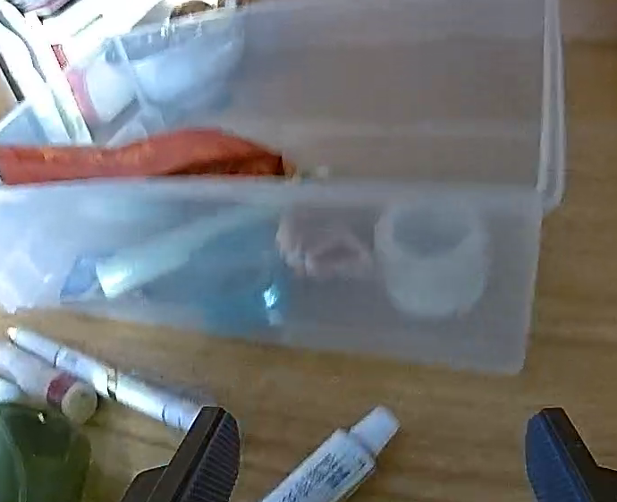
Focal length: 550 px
depth reading for the spot at x=390, y=140	27.8 cm
the spot at x=139, y=309 or the spot at x=192, y=211 in front	the spot at x=192, y=211
more distant of the spot at x=269, y=382 / the spot at x=418, y=327	the spot at x=269, y=382
